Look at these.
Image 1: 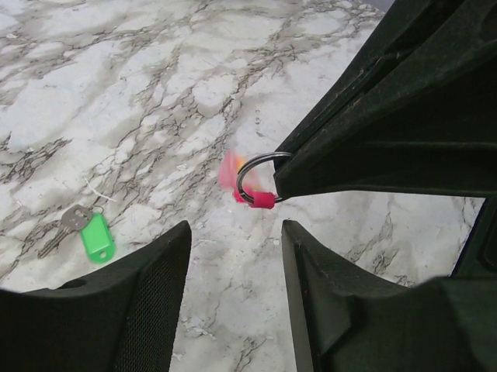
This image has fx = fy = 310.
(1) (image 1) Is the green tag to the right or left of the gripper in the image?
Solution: left
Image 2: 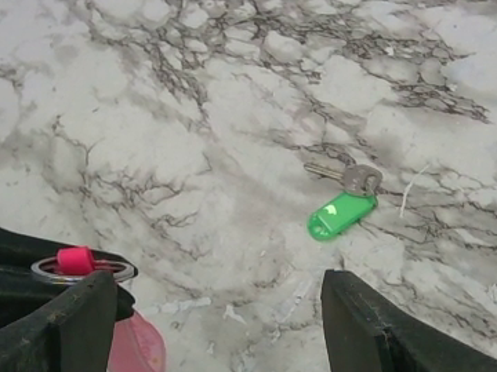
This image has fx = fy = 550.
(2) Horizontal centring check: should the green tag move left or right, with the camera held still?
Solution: left
